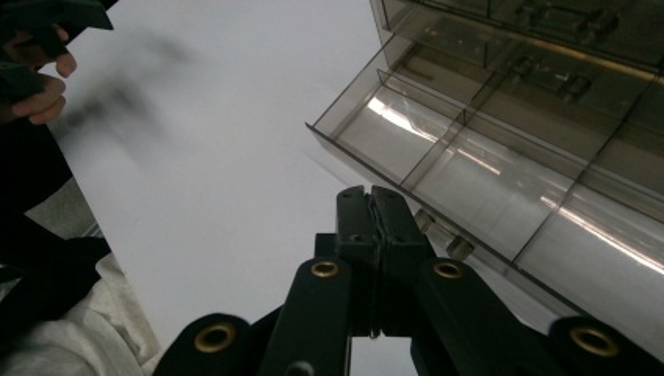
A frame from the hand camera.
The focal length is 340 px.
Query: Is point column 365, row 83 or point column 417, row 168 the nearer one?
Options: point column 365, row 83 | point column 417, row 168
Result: point column 417, row 168
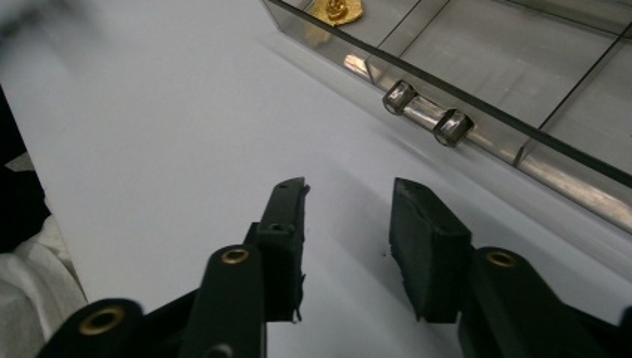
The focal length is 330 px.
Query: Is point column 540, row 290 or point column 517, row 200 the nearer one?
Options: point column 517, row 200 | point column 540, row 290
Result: point column 540, row 290
